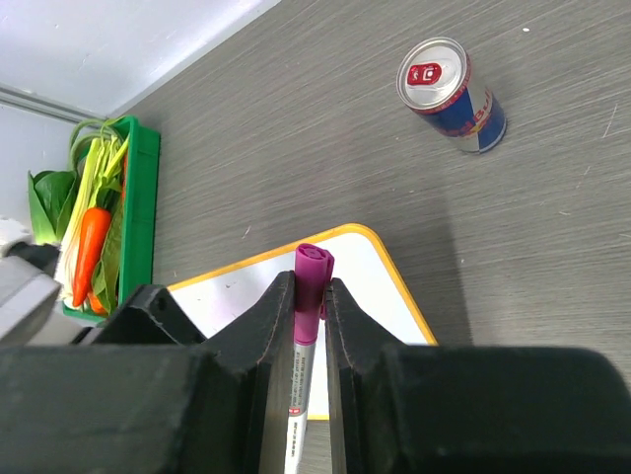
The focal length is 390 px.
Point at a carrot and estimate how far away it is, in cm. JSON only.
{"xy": [95, 222], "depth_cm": 66.0}
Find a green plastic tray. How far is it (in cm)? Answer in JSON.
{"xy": [143, 153], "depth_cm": 68.6}
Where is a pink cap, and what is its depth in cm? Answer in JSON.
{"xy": [314, 272], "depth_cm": 13.9}
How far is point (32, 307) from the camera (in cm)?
15.5
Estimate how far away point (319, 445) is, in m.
0.463
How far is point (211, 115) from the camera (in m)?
0.635
